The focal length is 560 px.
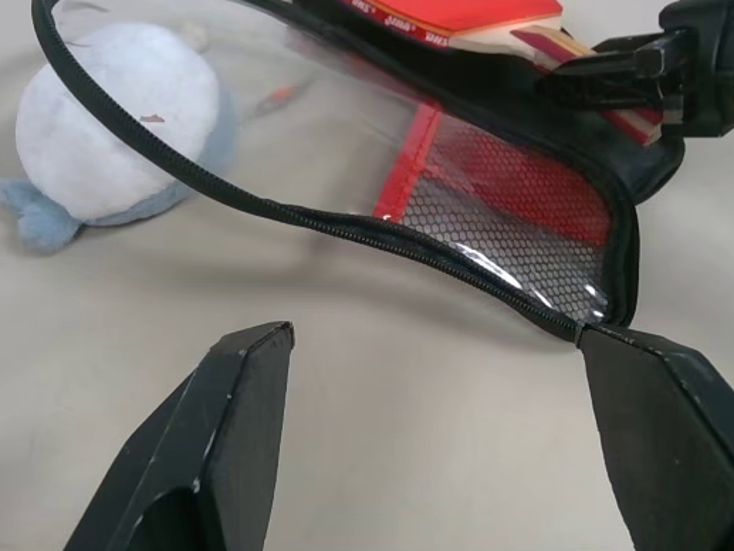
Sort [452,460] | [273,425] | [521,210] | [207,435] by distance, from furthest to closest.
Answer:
1. [521,210]
2. [452,460]
3. [273,425]
4. [207,435]

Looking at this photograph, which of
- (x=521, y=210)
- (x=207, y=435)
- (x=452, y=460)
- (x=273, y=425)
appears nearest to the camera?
(x=207, y=435)

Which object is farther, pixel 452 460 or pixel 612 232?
pixel 612 232

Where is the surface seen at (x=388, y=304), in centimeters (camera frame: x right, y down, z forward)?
(0.9, 1.2, 22.5)

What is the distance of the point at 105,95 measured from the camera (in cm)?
17.4

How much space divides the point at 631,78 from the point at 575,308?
0.114m

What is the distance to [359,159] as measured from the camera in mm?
271

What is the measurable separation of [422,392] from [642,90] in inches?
6.75

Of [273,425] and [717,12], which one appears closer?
[273,425]

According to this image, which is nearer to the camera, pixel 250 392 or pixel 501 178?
pixel 250 392

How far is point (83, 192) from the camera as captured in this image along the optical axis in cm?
20.3

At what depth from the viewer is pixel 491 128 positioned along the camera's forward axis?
270 mm

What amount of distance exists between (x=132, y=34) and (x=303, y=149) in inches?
3.47

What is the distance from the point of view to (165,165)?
0.175 metres

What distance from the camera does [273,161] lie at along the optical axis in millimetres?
263

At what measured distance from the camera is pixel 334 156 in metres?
0.272

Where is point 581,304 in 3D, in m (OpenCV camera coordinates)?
(0.086, 0.012, 0.220)

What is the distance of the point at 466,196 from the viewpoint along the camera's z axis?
0.768ft

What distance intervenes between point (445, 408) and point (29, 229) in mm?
167

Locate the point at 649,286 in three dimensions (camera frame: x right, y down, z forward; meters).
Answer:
(0.130, 0.005, 0.252)

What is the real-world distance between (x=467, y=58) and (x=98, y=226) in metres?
0.210

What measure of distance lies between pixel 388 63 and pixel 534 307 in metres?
0.165

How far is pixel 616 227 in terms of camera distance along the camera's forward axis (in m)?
0.252
